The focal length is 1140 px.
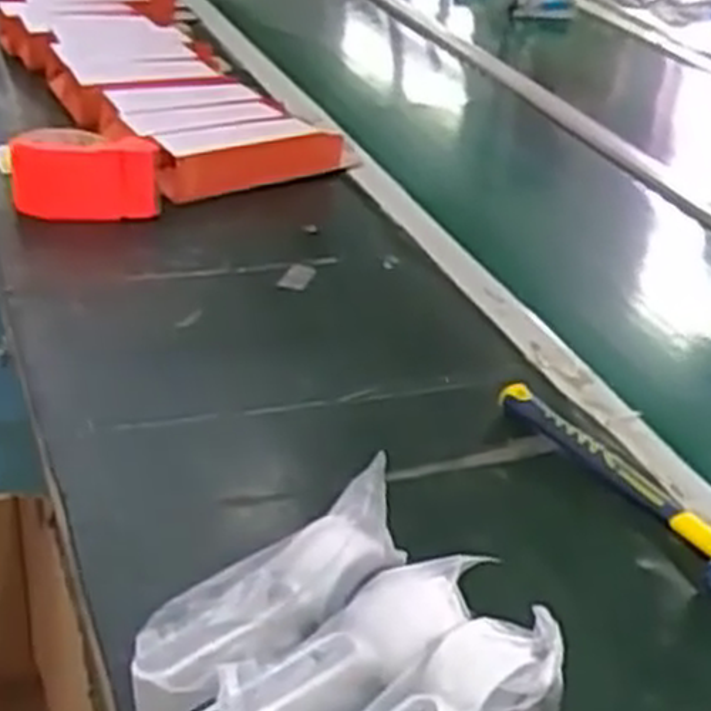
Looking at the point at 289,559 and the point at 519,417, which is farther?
the point at 519,417

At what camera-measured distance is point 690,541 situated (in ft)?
2.42

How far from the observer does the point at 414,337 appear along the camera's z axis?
0.99m

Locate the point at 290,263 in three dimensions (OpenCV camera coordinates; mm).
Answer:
(-61, -86, 1074)

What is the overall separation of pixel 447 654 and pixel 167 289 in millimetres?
527

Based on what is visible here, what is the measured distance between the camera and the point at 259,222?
1.14 m

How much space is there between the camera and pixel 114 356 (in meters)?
0.91

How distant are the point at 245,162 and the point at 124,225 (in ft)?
0.49

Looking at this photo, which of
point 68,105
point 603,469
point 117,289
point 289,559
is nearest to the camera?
point 289,559

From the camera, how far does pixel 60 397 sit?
85.9 centimetres

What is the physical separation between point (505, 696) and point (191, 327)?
0.50m

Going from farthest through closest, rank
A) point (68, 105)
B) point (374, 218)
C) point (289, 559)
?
point (68, 105)
point (374, 218)
point (289, 559)

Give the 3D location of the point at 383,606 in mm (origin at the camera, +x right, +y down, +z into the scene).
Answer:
(15, 134, 601)

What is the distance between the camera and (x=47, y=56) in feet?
4.86

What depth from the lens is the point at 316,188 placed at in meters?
1.24

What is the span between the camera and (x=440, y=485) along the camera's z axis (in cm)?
80.0

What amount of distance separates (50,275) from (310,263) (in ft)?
0.79

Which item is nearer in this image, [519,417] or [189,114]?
[519,417]

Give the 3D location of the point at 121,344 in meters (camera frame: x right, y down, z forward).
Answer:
(-0.192, -0.009, 0.932)

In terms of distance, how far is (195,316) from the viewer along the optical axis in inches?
38.82

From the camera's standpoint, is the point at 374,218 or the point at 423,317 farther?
the point at 374,218

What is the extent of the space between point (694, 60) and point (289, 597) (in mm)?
1498

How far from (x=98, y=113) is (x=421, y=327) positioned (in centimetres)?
51.6
